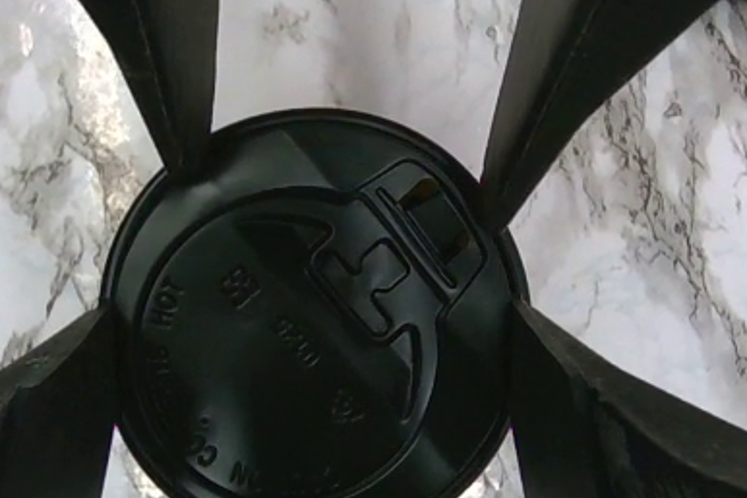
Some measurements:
- How much distance separates the camera from the black lid at <312, 293>? Use a full sentence.
- Along the camera's viewing axis, the black lid at <312, 293> is 14.6 cm out.
